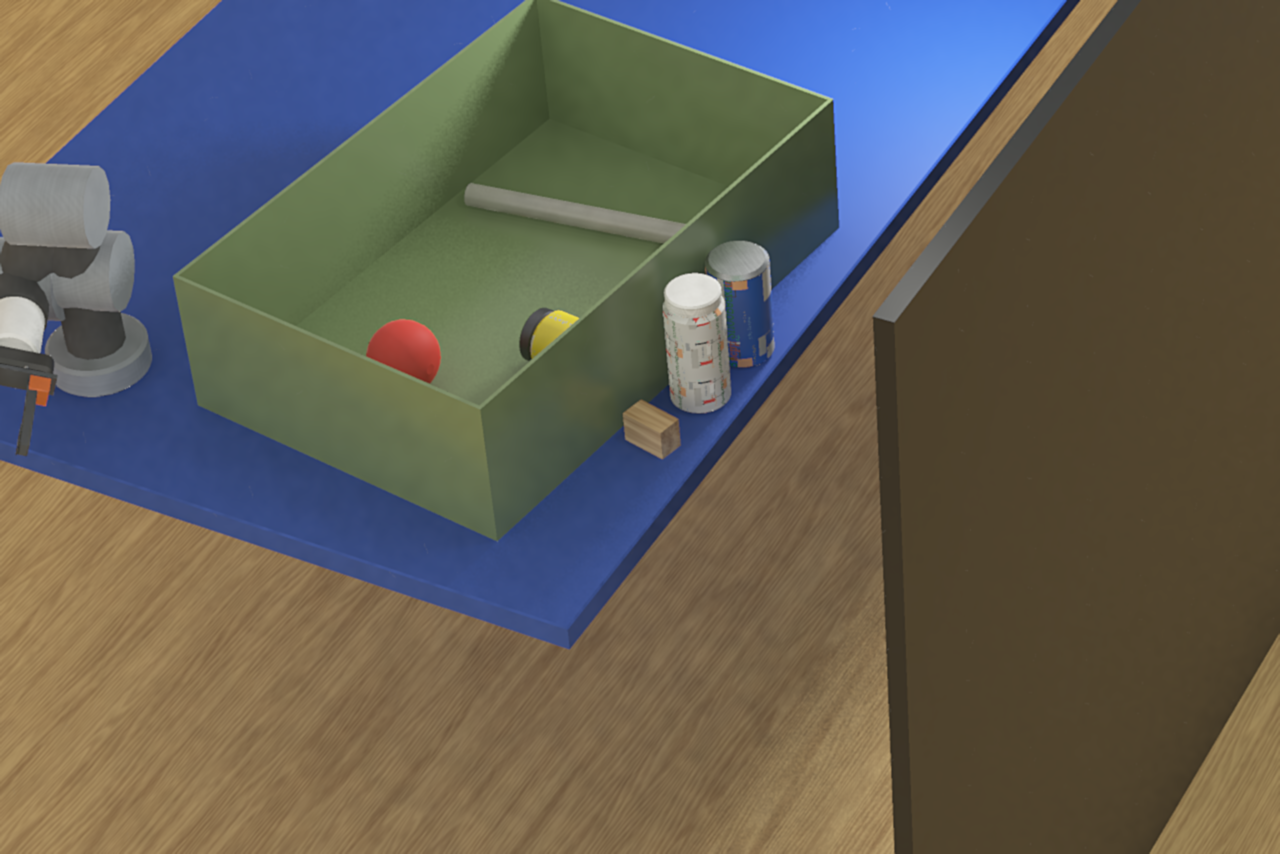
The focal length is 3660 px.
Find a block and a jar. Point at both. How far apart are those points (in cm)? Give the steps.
Block: at (651, 429), depth ≈ 367.6 cm
Jar: at (696, 343), depth ≈ 367.5 cm
Offset across the image ≈ 9.8 cm
Depth offset = 367.6 - 367.5 = 0.1 cm
Distance = √(offset across the image² + depth offset²) = √(9.8² + 0.1²) = 9.8 cm
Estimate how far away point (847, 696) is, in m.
4.422
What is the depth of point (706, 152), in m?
4.023
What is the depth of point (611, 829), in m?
4.281
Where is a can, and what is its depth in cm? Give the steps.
Pixel: (744, 300)
Edge pixels: (735, 241), (743, 367)
Size in pixels = √((743 - 735)² + (367 - 241)²) = 126 px
True size ≈ 13.4 cm
Depth = focal length · true size / size in pixels = 3660 · 13.4 / 126 = 389.2 cm
